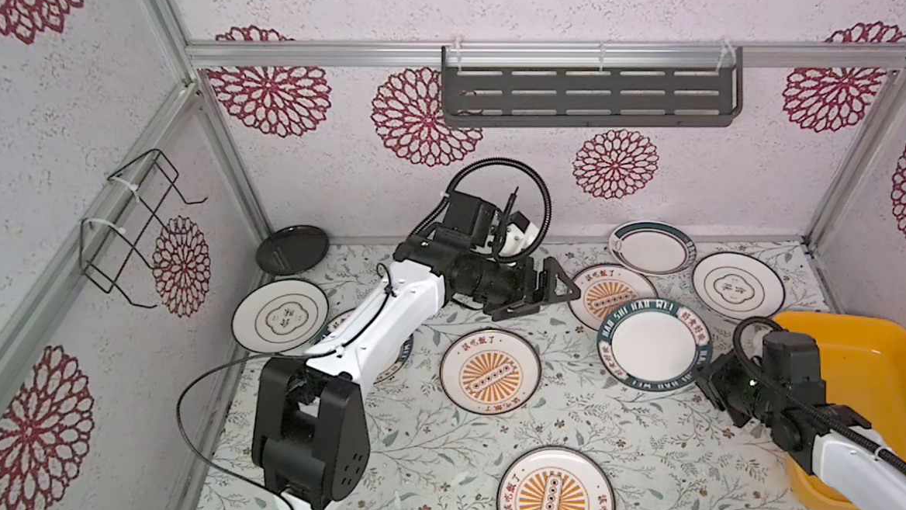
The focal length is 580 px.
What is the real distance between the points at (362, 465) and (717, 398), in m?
0.491
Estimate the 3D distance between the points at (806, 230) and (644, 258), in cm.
39.3
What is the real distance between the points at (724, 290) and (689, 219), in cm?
20.1
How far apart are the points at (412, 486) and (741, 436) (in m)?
0.544
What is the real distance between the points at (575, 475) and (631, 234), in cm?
56.6
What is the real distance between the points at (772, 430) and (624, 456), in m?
0.308
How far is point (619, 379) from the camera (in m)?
0.895
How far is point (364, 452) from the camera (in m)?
0.559
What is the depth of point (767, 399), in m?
0.727
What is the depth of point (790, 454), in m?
0.662
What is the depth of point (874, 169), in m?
1.106
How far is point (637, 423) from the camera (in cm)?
97.6
